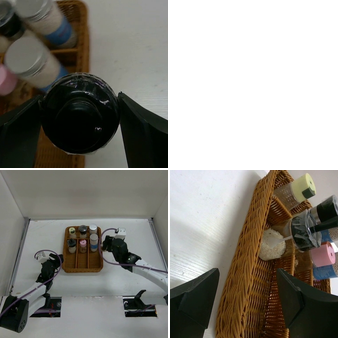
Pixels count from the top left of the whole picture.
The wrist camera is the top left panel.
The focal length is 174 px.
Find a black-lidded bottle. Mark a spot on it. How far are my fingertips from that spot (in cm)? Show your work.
Where the fingertips would meet: at (80, 98), depth ≈ 14.9 cm
Black-lidded bottle: at (79, 120), depth ≈ 11.0 cm
Ahead = object depth - fingertip depth = 11.0 - 14.9 = -3.9 cm
Right of the fingertips ≈ 0.0 cm
Down from the fingertips ≈ 0.9 cm
Total distance = sqrt(ahead^2 + right^2 + down^2) = sqrt((-3.9)^2 + 0.0^2 + 0.9^2) = 4.0 cm
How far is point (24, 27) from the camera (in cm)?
34.2
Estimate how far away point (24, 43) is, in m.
0.245
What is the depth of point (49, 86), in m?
0.281
